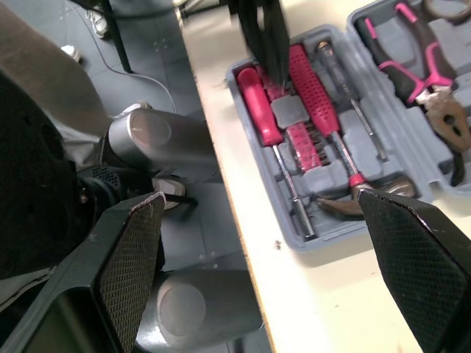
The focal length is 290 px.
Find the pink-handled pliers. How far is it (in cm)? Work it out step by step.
Pixel: (430, 92)
Edge pixels: (396, 94), (449, 64)
Size in the image = √((449 - 396)² + (94 - 64)²) = 61 px
Physical size ≈ 5.0 cm
Distance = focal length · physical size / size in the image = 290 · 5.0 / 61 = 23.8 cm
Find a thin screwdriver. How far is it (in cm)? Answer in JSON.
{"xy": [327, 56], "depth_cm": 28.3}
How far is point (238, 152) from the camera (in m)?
0.29
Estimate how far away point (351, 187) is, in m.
0.24
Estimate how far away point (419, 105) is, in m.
0.24
